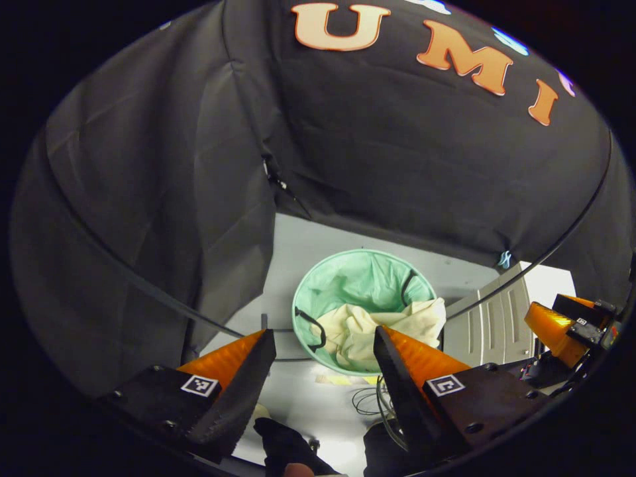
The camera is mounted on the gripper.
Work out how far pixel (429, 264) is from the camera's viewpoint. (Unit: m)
1.098 metres.
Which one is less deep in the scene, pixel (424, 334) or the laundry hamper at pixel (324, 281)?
Pixel (424, 334).
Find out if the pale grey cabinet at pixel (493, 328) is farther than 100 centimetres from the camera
No.
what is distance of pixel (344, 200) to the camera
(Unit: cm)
101.0 centimetres.
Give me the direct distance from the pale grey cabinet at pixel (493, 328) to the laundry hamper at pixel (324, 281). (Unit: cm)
63.9 centimetres.
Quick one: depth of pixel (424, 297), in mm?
519 millimetres.
